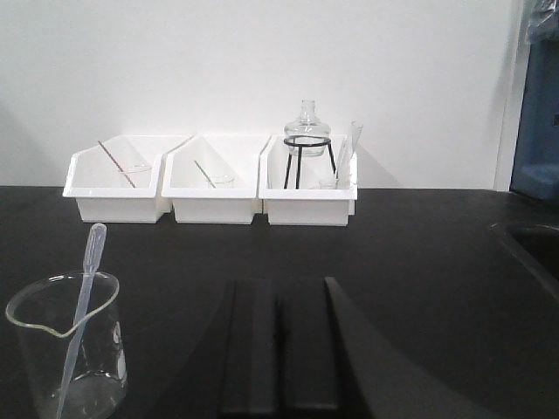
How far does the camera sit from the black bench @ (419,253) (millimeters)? It's 594 mm away.
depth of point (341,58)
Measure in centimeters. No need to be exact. Somewhere near 81 cm.
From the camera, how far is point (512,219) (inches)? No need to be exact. I'd say 28 in.
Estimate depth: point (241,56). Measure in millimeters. 824 mm or so.
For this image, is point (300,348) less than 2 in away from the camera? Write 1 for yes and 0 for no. 0
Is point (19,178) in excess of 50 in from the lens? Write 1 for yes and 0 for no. 0
